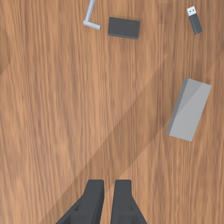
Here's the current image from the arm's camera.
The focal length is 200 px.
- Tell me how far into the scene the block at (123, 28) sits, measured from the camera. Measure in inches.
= 12
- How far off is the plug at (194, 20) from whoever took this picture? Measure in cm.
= 31
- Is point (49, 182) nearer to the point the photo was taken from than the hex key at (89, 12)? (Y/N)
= N
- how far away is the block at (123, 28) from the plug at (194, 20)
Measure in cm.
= 12
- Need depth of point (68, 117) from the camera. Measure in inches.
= 14
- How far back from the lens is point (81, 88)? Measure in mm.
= 352
